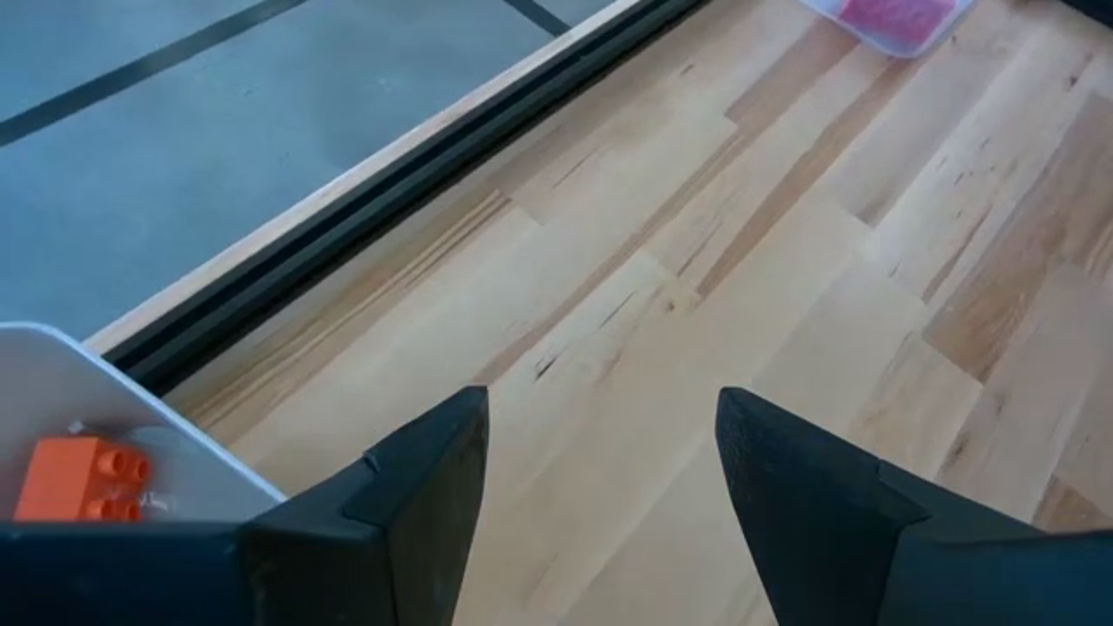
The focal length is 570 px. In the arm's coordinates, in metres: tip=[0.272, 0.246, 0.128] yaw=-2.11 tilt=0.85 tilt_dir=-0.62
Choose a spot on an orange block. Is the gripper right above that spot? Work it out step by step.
Orange block: pixel (87, 472)
Going straight down, the gripper lands at: (552, 527)
Error right in the image ≈ -0.168 m
Error up in the image ≈ 0.009 m
Image right, in the arm's axes = (cos(yaw), sin(yaw)) = (cos(-2.11), sin(-2.11)) = (-0.513, -0.858)
Image up, in the arm's axes = (-sin(yaw), cos(yaw)) = (0.858, -0.513)
Move = error right × image right + error up × image up = -0.168 × (-0.513, -0.858) + 0.009 × (0.858, -0.513) = (0.094, 0.140) m
Goal = tip + move = (0.272, 0.246) + (0.094, 0.140) = (0.366, 0.386) m
Distance to move = √(0.094² + 0.140²) = 0.169 m
Lined up (within 0.02 m)? 0.169 ≥ 0.02, so no
